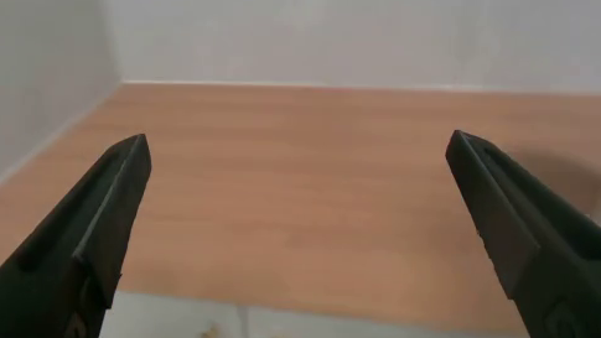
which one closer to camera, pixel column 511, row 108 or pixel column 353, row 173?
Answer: Pixel column 353, row 173 is closest.
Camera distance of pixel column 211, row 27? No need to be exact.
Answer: 851 millimetres from the camera.
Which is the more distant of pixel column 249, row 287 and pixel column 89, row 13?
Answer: Pixel column 89, row 13, it's more distant.
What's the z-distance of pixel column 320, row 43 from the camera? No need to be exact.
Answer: The camera is 852 millimetres from pixel column 320, row 43.
